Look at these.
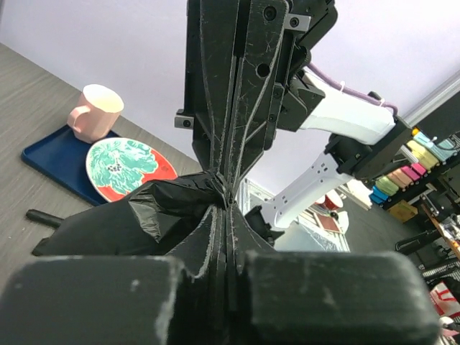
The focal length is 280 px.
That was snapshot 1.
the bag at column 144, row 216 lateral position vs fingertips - Left: 0.043 metres
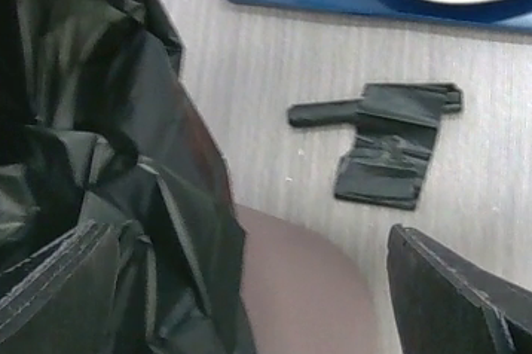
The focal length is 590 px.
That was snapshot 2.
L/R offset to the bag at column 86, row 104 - Left: 0.052 metres
